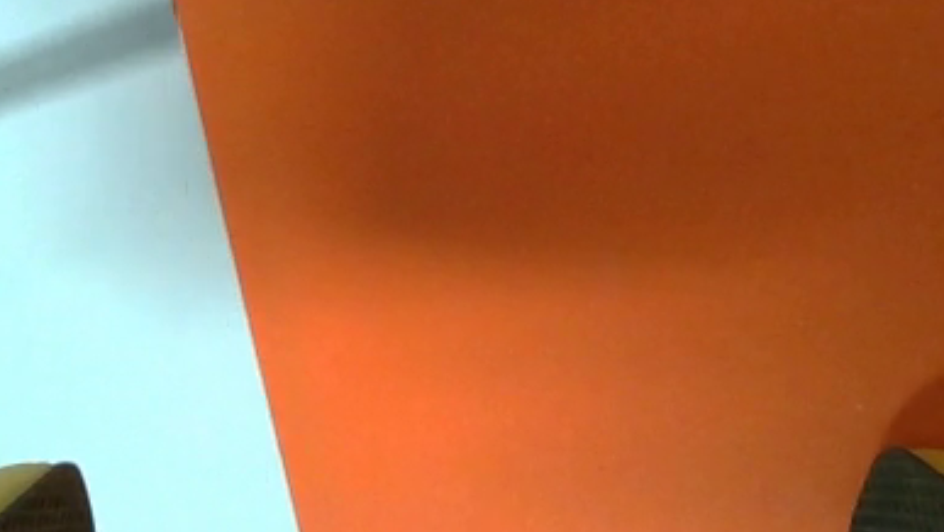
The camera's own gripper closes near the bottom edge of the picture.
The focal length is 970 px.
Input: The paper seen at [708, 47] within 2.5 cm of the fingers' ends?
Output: No
